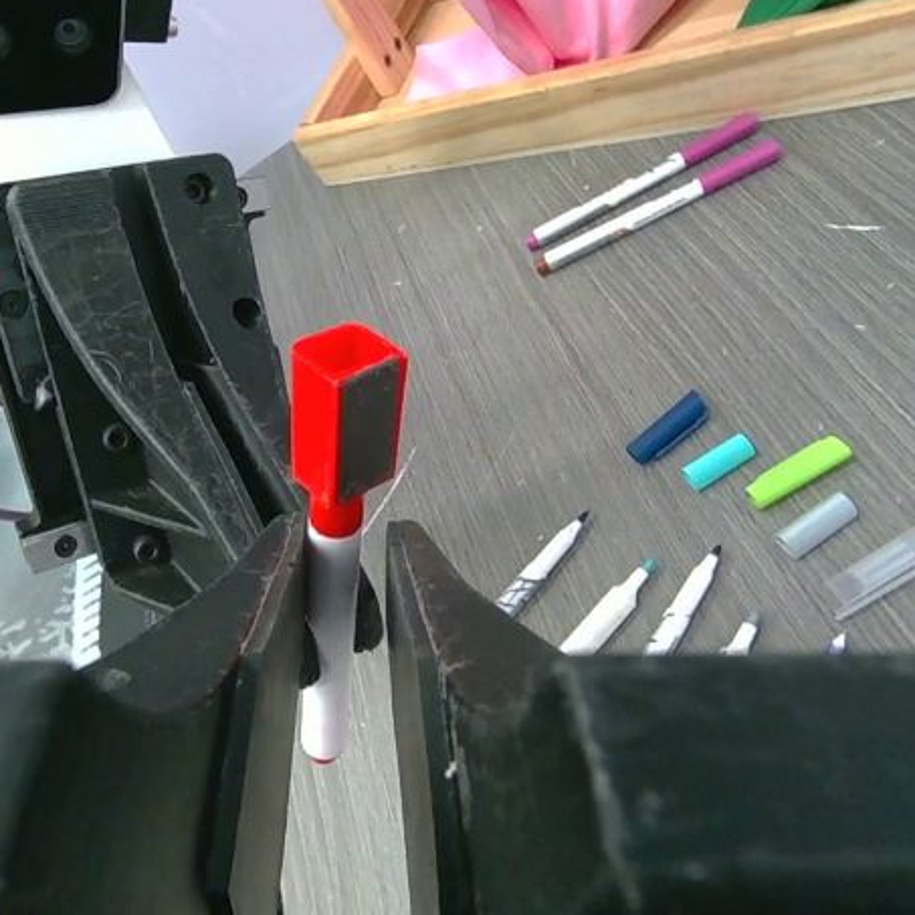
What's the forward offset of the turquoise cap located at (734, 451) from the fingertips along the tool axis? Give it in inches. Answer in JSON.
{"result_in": 5.4}
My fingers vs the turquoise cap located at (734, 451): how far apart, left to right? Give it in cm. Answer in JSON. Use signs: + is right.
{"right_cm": 16.8}
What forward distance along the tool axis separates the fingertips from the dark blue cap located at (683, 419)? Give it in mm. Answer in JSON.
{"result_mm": 161}
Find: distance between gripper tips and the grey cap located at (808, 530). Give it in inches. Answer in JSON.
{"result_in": 9.6}
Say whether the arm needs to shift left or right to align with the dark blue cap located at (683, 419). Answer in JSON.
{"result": "right"}
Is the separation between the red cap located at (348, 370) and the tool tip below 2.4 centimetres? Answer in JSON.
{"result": false}
